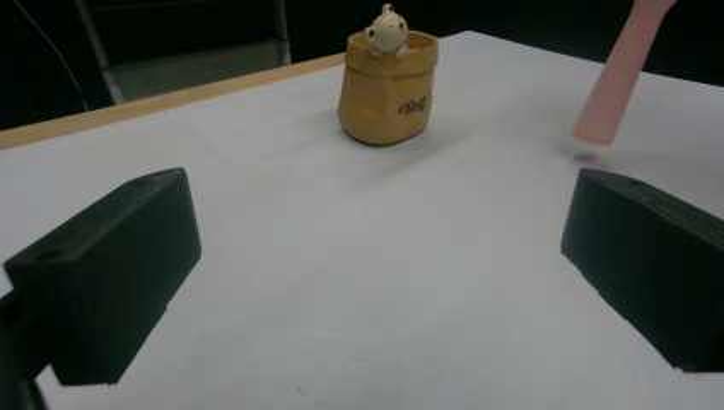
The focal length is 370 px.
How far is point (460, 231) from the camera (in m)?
0.23
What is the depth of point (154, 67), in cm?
150.6
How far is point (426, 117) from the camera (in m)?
0.33
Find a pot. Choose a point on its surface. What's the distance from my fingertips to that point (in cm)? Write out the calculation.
Where the fingertips would meet: pixel (379, 189), depth ~ 10.8 cm
Pot: pixel (388, 87), depth ~ 28.8 cm
Ahead = object depth - fingertip depth = 28.8 - 10.8 = 18.0 cm
Right of the fingertips ~ 1.5 cm
Down from the fingertips ~ -8.7 cm
Distance = sqrt(ahead**2 + right**2 + down**2) = sqrt(18.0**2 + 1.5**2 + (-8.7)**2) = 20.0 cm
